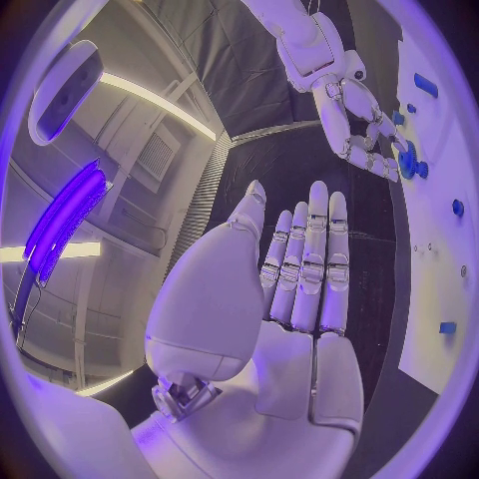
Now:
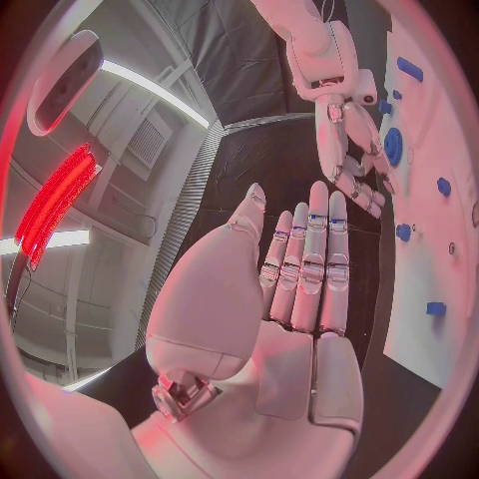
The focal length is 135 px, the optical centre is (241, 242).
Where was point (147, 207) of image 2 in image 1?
[157, 219]
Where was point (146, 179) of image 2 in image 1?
[155, 191]
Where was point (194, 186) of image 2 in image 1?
[203, 198]
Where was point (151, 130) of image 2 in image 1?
[159, 143]
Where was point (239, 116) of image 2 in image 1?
[245, 127]
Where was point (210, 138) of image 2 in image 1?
[217, 150]
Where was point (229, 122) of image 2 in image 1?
[236, 133]
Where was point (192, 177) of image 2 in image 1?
[201, 189]
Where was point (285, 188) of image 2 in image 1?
[295, 198]
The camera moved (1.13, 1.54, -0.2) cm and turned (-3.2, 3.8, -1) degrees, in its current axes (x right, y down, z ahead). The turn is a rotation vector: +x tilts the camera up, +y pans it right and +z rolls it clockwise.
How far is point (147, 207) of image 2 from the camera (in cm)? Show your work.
Match in image 1: (157, 219)
Lens distortion: too large to triangulate
Depth by eye ≈ 154.9 cm
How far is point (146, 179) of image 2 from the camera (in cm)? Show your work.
Match in image 1: (155, 191)
Lens distortion: too large to triangulate
Depth by eye ≈ 153.3 cm
